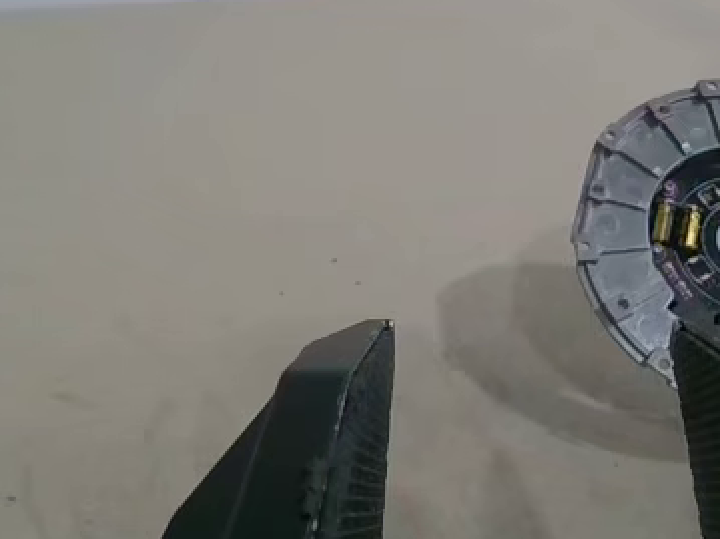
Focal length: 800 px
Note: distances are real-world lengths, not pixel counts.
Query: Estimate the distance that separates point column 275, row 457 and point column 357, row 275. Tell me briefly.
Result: Roughly 19.4 cm in a straight line.
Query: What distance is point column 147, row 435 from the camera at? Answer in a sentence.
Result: It's 20.4 cm away.
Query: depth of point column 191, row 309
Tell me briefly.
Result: 24.9 cm from the camera.
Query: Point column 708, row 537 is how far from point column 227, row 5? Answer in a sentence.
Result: I'd say 56.3 cm.
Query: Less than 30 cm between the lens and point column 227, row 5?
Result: Nope
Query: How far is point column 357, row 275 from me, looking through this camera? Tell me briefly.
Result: About 26.5 cm from the camera.
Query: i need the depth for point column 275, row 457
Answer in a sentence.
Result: It's about 7.2 cm away.
